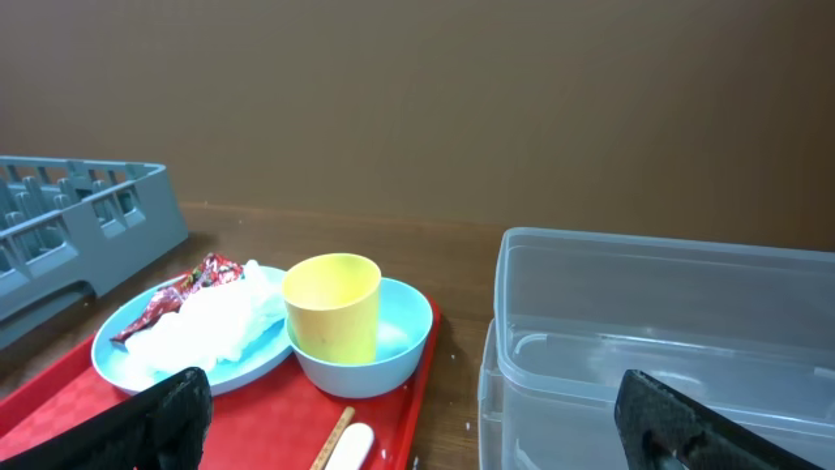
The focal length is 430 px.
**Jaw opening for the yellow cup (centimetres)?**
6.3 centimetres

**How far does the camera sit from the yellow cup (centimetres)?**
35.2 centimetres

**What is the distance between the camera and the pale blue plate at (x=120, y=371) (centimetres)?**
34.3 centimetres

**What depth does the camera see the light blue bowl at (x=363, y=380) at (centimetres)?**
30.9 centimetres

